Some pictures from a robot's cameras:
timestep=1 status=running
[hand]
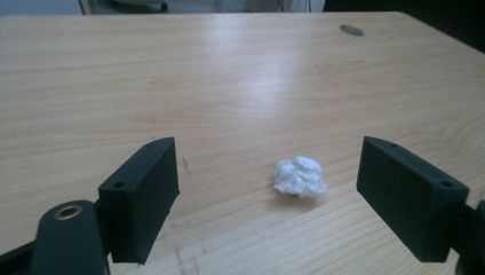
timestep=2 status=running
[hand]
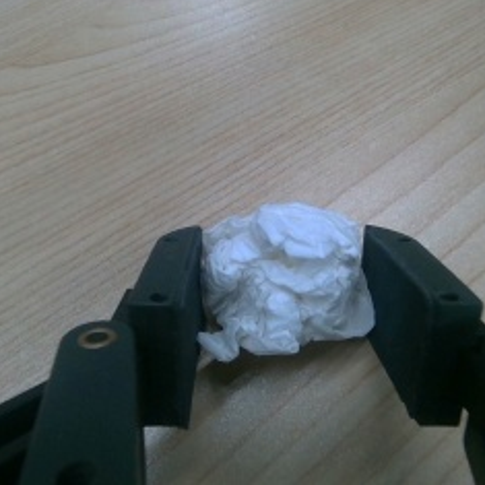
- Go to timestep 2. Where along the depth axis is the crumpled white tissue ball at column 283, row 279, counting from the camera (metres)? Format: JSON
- {"answer_m": 0.083}
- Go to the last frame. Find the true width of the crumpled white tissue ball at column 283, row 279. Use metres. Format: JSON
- {"answer_m": 0.032}
